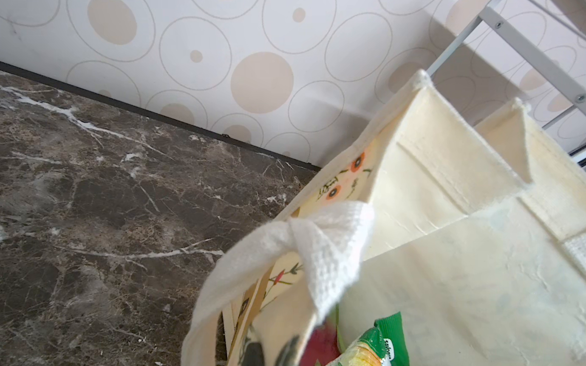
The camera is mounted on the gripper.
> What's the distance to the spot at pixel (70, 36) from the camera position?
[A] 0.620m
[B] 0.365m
B
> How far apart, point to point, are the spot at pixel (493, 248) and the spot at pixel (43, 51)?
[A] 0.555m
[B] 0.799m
A
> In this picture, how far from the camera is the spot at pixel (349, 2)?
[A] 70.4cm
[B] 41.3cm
B
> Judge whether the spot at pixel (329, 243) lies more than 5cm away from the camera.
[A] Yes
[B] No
A
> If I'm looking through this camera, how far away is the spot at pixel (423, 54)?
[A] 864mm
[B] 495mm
B
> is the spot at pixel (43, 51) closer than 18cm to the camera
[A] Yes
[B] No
B
